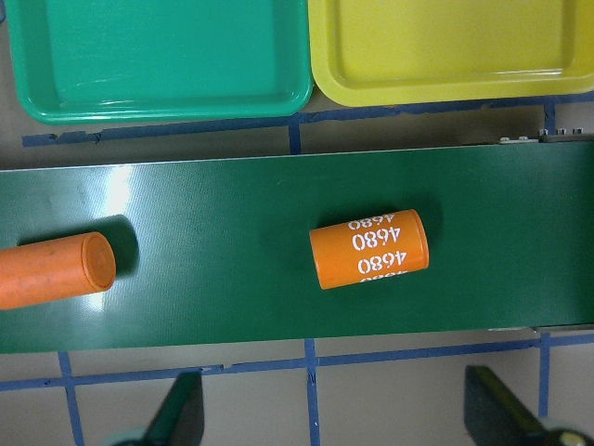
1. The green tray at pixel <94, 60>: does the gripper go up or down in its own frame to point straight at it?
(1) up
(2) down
(1) up
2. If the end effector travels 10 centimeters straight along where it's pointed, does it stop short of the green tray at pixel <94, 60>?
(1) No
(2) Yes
(2) Yes
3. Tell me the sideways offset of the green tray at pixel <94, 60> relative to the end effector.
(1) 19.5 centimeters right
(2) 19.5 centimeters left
(2) 19.5 centimeters left
